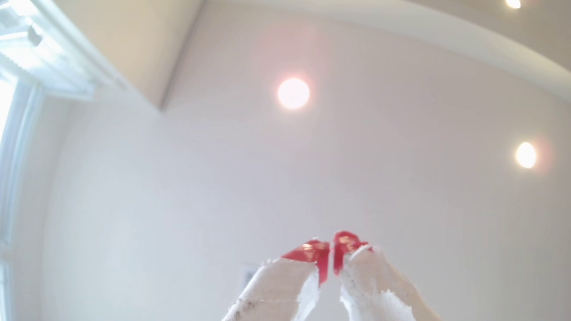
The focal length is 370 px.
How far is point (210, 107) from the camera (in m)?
0.776
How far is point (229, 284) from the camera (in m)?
0.728
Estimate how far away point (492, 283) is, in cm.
70.5
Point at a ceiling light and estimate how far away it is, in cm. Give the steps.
Position in the image: (293, 93)
Edge pixels: (279, 99), (308, 87)
Span in the image = √((308 - 279)² + (99 - 87)²) = 31 px
True span ≈ 6.8 cm
Depth = focal length · true span / span in the image = 370 · 6.8 / 31 = 81.2 cm
